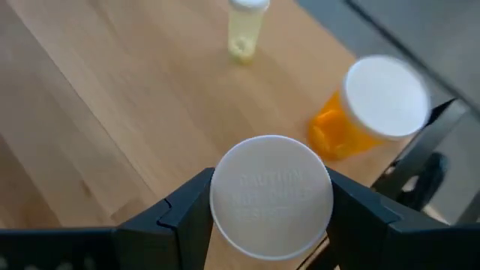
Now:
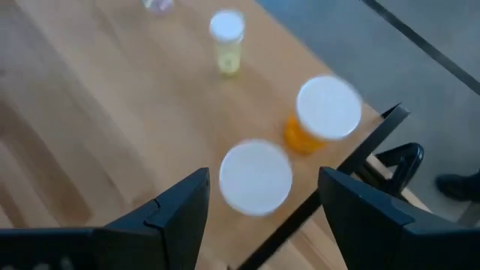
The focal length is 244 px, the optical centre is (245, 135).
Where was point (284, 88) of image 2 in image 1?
[307, 79]
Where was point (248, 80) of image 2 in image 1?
[264, 69]
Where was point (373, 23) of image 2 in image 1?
[366, 35]
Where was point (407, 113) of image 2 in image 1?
[464, 112]
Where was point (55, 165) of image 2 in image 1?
[20, 168]
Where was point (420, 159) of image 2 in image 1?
[444, 171]
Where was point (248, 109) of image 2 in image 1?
[264, 103]
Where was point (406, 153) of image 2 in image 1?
[428, 163]
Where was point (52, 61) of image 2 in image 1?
[25, 47]
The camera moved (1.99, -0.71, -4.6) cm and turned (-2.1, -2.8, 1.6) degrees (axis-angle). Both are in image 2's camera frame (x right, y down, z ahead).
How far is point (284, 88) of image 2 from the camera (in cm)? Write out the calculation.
Same point in image 1: (307, 79)
Lens distortion: small
Corrected for the turn = (307, 79) rotated by (2.1, 2.8, -1.6) degrees = (319, 67)
Parallax in x = 319 - 284 = 35 px
Pixels from centre = 319 - 245 = 74 px
Depth = (focal length * move right - pixels from centre * move ahead) / parallax = (244 * 1.99 - 74 * (-4.6)) / 35 = (485.56 - (-340.4)) / 35 = 825.96 / 35 = 23.6 cm
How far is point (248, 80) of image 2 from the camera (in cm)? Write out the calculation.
Same point in image 1: (264, 69)
Lens distortion: small
Corrected for the turn = (264, 69) rotated by (2.1, 2.8, -1.6) degrees = (274, 58)
Parallax in x = 274 - 248 = 26 px
Pixels from centre = 274 - 245 = 29 px
Depth = (focal length * move right - pixels from centre * move ahead) / parallax = (244 * 1.99 - 29 * (-4.6)) / 26 = (485.56 - (-133.4)) / 26 = 618.96 / 26 = 23.8 cm
